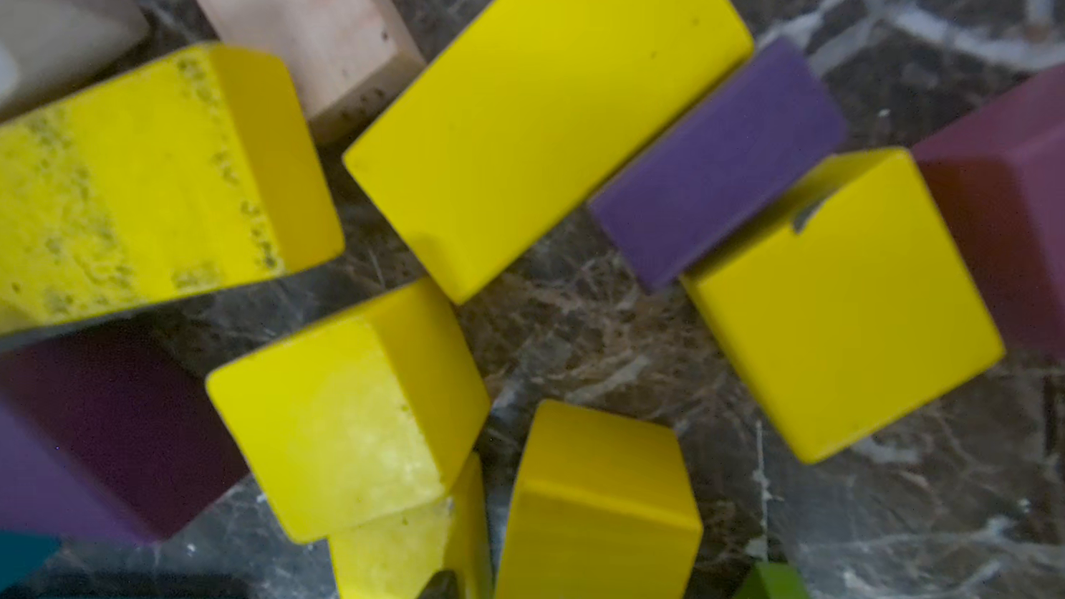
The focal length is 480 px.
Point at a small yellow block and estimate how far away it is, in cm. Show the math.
Location: (594, 530)
Endpoints: (509, 514), (693, 561)
Apparent size = √((693 − 509)² + (561 − 514)²) = 190 px
Physical size ≈ 3.1 cm
Distance from the camera = focal length × physical size / apparent size = 480 × 3.1 / 190 = 7.8 cm
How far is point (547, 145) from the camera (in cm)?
7.6
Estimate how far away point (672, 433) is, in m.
0.10
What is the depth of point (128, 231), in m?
0.07
